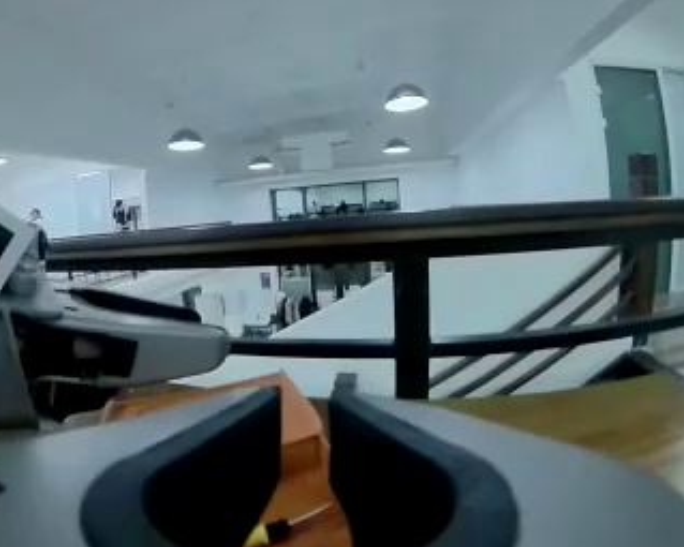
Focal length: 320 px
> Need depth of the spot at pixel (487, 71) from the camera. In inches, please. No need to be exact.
128 inches
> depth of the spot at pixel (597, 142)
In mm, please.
2488 millimetres
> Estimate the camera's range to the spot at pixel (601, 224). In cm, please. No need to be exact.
44 centimetres
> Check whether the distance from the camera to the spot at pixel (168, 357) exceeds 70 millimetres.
yes
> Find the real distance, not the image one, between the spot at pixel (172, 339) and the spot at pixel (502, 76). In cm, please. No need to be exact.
400 centimetres
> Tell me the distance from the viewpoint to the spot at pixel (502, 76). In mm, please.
2969 millimetres
